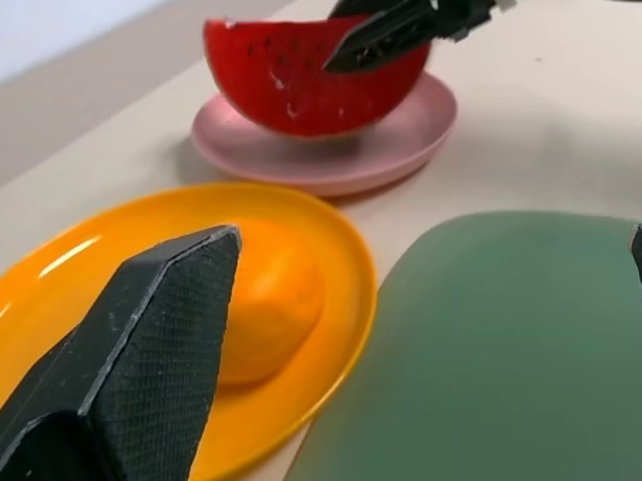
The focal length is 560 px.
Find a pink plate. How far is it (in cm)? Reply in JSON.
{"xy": [345, 165], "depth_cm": 37.9}
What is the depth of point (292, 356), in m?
0.25
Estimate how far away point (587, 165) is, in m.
0.37
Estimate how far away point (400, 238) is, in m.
0.32
